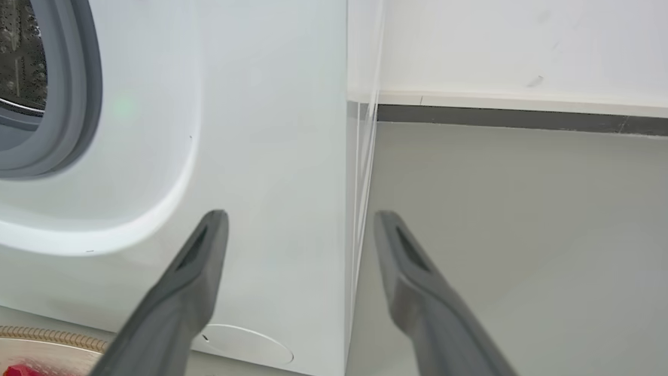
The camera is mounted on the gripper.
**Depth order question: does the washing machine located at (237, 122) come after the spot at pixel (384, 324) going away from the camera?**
nope

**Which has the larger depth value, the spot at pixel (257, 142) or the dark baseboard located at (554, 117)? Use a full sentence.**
From the camera's viewpoint, the farther of the spot at pixel (257, 142) and the dark baseboard located at (554, 117) is the dark baseboard located at (554, 117).

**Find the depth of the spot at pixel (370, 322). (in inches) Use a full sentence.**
The distance between the lens and the spot at pixel (370, 322) is 20.7 in.

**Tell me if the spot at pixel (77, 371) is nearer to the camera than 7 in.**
nope

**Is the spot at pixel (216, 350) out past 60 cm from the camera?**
nope

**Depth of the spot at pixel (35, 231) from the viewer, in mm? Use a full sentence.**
The distance from the camera to the spot at pixel (35, 231) is 337 mm.

